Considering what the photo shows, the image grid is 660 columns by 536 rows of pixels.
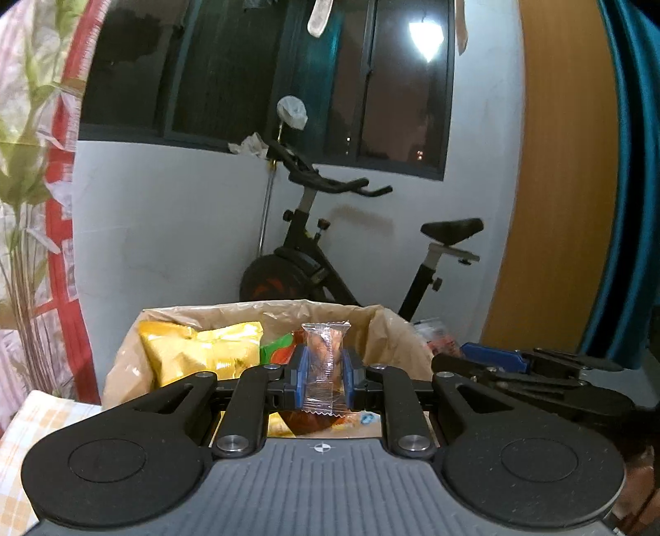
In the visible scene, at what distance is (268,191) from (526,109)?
136.1 centimetres

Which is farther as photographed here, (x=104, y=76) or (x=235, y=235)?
(x=235, y=235)

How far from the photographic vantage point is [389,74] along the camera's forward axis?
4.518 ft

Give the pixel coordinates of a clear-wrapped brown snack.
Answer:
(324, 363)

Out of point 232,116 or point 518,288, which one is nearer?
point 518,288

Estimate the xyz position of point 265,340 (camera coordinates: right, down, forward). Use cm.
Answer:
(-6.9, 7.4, 36.2)

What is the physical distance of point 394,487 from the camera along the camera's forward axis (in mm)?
47

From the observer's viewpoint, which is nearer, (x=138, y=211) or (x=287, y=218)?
(x=138, y=211)

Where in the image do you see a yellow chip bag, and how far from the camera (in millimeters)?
[198, 351], 231 millimeters

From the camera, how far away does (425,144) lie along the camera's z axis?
135.0 centimetres

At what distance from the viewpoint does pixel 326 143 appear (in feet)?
5.453

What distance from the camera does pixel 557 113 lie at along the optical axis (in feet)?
1.810

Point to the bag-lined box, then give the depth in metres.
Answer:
(124, 359), 0.203 metres

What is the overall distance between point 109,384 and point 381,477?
0.203m

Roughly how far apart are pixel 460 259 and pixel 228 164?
111.2cm

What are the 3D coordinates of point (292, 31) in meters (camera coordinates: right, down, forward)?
(-0.197, -1.603, 1.508)

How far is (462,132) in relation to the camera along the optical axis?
3.884ft

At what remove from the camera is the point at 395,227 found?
1407mm

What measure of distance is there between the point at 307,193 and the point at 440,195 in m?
0.597

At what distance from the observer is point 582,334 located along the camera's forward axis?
0.615 m
